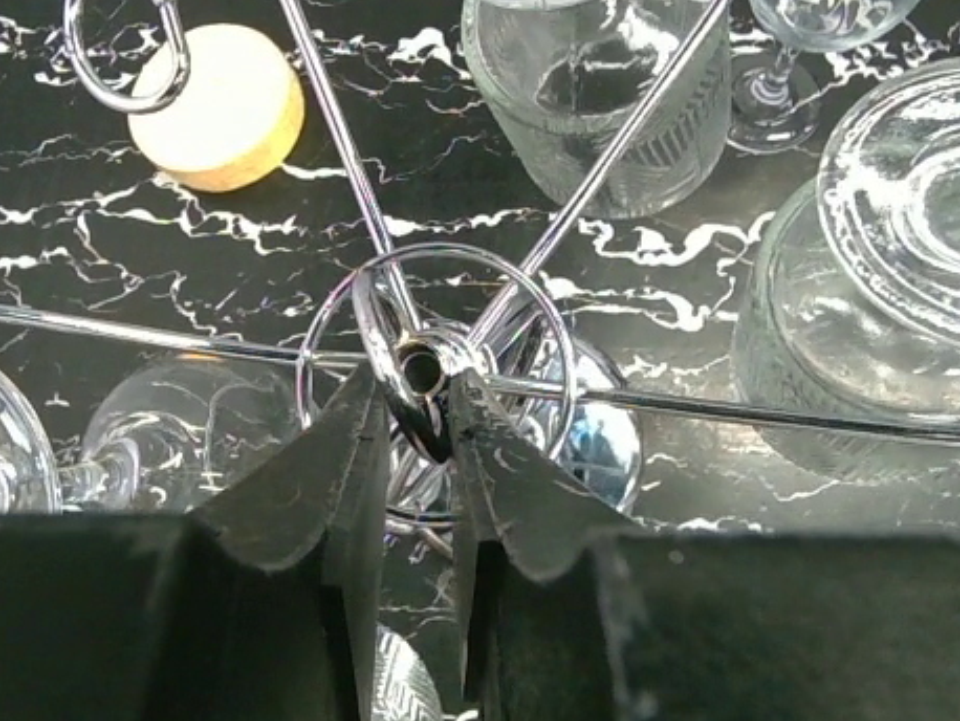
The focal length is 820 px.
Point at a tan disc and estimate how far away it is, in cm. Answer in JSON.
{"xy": [231, 126], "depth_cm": 51.0}
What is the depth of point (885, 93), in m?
0.149
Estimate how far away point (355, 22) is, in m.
0.560
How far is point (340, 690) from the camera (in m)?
0.071
